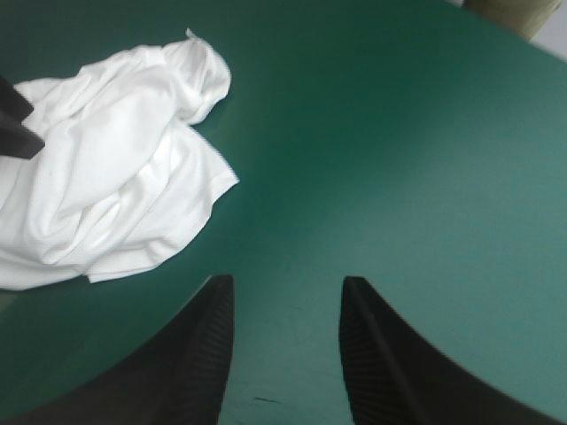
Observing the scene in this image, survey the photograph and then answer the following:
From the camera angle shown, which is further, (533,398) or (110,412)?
(533,398)

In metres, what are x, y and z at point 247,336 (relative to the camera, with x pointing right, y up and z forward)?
(-0.031, -0.128, 0.387)

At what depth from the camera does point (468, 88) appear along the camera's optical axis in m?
0.54

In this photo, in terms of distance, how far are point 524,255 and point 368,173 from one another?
0.563 ft

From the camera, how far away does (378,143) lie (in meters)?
0.49

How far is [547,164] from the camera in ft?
1.61

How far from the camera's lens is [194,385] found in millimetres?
76

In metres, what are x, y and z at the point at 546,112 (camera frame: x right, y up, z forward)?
(0.314, 0.095, 0.526)

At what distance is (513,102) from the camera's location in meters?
0.53

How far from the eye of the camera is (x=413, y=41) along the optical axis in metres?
0.58

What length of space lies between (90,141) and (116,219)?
0.251 feet

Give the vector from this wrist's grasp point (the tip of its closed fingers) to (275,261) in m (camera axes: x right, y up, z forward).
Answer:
(-0.008, -0.035, 0.300)

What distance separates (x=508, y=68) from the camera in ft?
1.83

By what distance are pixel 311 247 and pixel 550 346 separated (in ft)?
0.76

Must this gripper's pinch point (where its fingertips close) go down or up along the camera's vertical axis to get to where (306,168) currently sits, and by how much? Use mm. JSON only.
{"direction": "up", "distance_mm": 58}

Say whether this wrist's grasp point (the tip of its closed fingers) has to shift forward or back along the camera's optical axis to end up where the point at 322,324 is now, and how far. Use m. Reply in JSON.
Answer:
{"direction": "forward", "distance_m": 0.273}

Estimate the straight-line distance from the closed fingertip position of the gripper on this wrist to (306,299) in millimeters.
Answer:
292

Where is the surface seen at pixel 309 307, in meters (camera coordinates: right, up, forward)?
(0.025, -0.106, 0.402)

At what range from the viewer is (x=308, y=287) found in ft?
1.35

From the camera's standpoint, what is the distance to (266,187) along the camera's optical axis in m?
0.46

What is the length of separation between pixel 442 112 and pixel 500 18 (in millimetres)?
240

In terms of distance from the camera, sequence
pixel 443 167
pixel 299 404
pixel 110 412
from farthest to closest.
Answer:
1. pixel 443 167
2. pixel 299 404
3. pixel 110 412

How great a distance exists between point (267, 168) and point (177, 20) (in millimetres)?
253

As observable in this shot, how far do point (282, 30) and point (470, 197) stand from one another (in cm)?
31.4

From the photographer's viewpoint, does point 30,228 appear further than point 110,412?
Yes

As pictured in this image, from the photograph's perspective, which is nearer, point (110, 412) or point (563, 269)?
point (110, 412)

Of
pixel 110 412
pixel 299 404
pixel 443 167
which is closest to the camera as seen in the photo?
pixel 110 412
